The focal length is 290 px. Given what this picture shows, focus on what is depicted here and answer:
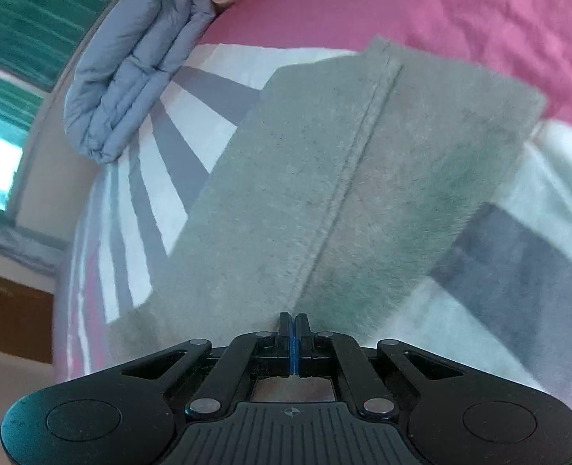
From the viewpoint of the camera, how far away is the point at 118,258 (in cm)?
45.0

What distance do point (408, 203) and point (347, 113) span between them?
87 mm

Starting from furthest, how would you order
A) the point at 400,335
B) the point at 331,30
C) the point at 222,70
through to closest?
the point at 222,70 > the point at 331,30 > the point at 400,335

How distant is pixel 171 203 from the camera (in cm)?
35.1

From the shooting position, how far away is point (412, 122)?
6.17 inches

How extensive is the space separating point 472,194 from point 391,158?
5.2cm

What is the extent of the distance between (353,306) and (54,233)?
194.6cm

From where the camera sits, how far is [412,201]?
146mm

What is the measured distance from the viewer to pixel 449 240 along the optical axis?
131mm

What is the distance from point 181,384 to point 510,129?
17.7 cm

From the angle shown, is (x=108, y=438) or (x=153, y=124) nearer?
(x=108, y=438)

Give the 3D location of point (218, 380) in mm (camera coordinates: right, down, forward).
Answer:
(-17, 36, 66)

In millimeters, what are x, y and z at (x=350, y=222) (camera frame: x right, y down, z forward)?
(37, -6, 167)

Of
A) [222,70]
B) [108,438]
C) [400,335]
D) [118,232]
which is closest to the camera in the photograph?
[108,438]

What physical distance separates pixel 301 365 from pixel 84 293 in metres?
0.727

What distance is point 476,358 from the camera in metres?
0.101

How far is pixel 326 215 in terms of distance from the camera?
0.582 ft

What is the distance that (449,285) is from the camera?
12.4 cm

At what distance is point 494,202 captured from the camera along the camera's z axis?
117mm

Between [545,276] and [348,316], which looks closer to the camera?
[545,276]

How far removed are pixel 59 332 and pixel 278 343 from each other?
1.209m

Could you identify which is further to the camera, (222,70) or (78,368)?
(78,368)

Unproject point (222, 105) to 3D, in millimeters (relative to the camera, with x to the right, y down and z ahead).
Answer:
(-81, -163, 348)
